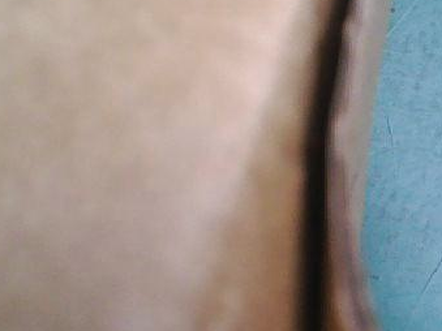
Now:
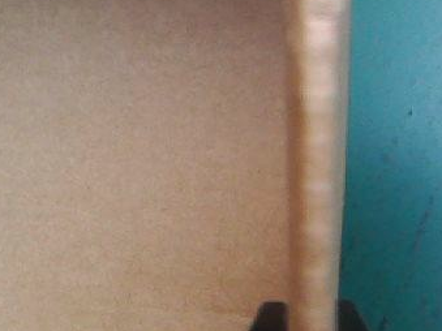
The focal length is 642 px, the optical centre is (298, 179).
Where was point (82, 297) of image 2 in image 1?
out of view
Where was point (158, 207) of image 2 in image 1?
out of view
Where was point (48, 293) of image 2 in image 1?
out of view
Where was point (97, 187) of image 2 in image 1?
out of view
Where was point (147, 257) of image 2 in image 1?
out of view
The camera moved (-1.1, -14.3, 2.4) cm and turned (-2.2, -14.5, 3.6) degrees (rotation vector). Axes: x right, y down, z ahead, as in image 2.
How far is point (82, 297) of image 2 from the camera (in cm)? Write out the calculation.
In image 1: out of view, so can't triangulate
Depth ≈ 17.7 cm
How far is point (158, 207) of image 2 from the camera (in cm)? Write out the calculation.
In image 1: out of view, so can't triangulate
Depth ≈ 16.9 cm
